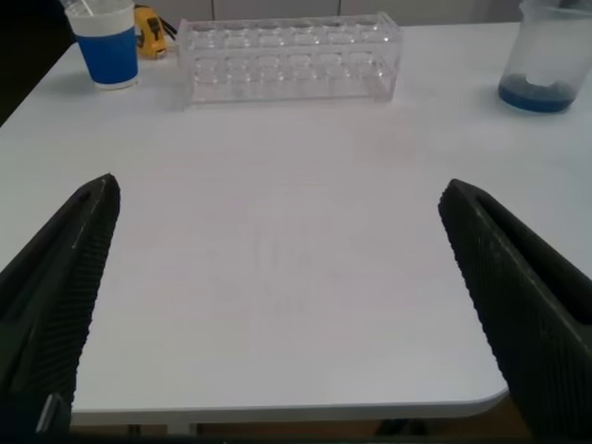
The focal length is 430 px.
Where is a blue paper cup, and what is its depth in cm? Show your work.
Location: (103, 30)
Edges: (83, 53), (133, 35)
Apparent size = √((133 − 83)² + (53 − 35)²) = 53 px
Real size ≈ 6.1 cm
Distance = focal length × real size ÷ apparent size = 430 × 6.1 ÷ 53 = 49.5 cm
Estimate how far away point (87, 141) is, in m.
0.436
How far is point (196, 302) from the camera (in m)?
0.276
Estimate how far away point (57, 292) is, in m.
0.078
